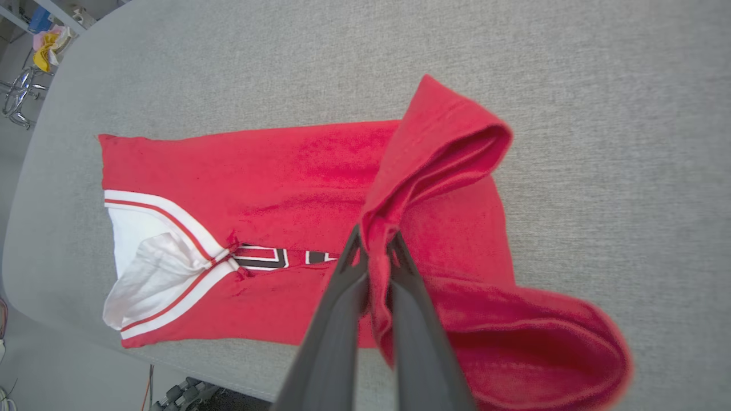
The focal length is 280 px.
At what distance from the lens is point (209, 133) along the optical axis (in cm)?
25.1

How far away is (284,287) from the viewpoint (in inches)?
7.68

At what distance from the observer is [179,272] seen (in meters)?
0.210

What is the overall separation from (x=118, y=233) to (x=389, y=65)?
10.92 inches

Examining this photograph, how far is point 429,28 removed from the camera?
0.639 feet

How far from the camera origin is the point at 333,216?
0.613ft

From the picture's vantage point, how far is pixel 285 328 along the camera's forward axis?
194 mm

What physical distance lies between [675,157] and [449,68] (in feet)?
0.429

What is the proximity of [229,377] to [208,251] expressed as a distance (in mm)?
104

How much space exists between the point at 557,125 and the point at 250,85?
0.234 metres

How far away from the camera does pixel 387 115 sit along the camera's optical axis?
0.631ft

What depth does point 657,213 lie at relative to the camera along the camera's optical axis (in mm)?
135

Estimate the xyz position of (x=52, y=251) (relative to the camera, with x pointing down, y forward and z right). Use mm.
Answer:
(60, 336, -395)

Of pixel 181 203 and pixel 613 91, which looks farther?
pixel 181 203

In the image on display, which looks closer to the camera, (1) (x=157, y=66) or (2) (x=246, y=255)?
(2) (x=246, y=255)

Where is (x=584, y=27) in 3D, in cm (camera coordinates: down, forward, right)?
(-10.5, 16.0, 13.1)

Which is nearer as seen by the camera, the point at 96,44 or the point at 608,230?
the point at 608,230

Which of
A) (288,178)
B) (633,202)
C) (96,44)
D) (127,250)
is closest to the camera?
(633,202)

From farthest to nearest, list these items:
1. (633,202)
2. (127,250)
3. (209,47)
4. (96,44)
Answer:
(96,44) > (209,47) > (127,250) > (633,202)

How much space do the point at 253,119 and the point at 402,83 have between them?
0.127 metres

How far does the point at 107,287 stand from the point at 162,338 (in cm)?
11.2

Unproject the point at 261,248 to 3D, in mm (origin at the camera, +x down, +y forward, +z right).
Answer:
(32, 205, -76)

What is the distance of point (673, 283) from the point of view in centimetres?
12.9
